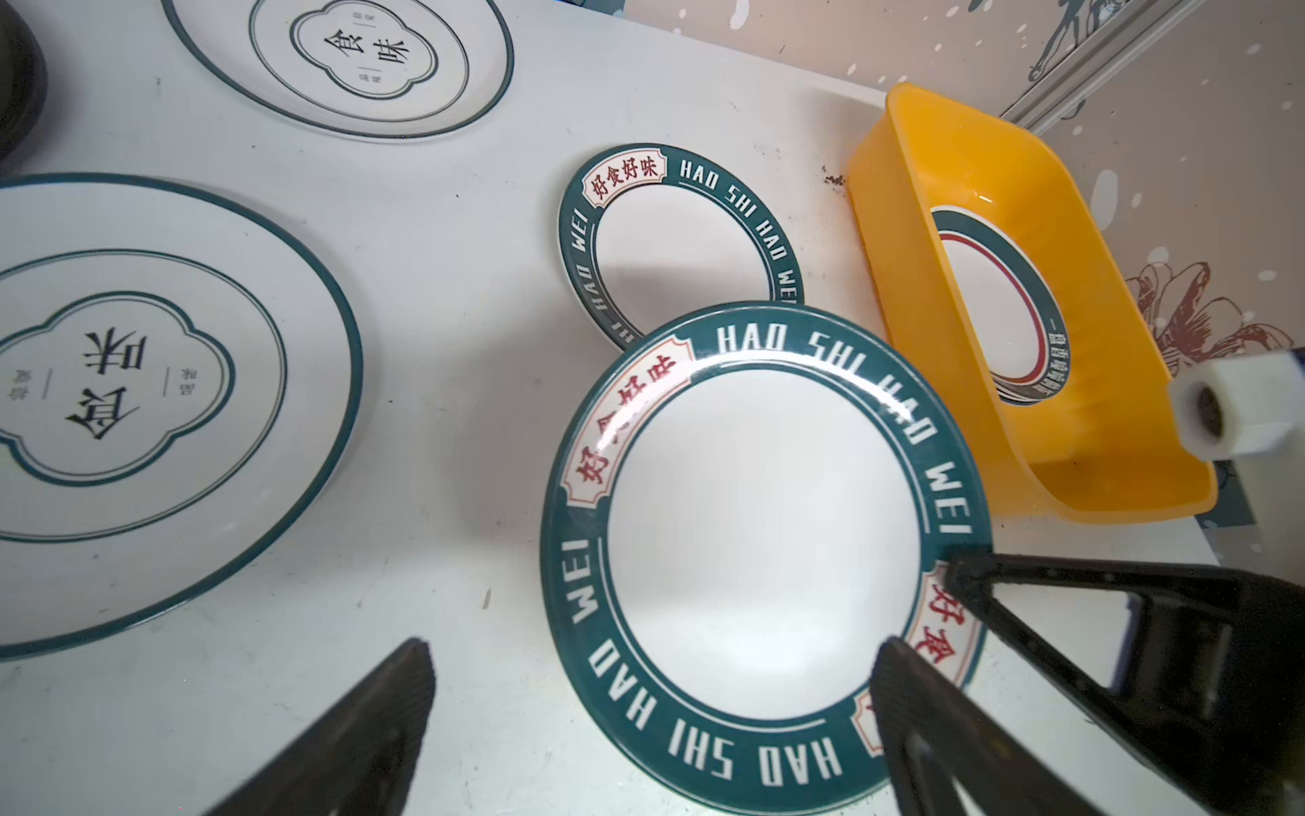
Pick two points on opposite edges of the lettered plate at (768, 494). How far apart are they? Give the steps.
Actual size ≈ 18.1 cm
Opposite edges: (613, 742), (912, 369)
Size in pixels = √((912 - 613)² + (742 - 369)²) = 478 px
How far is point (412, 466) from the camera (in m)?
0.219
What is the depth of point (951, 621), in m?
0.184
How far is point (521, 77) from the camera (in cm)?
33.3
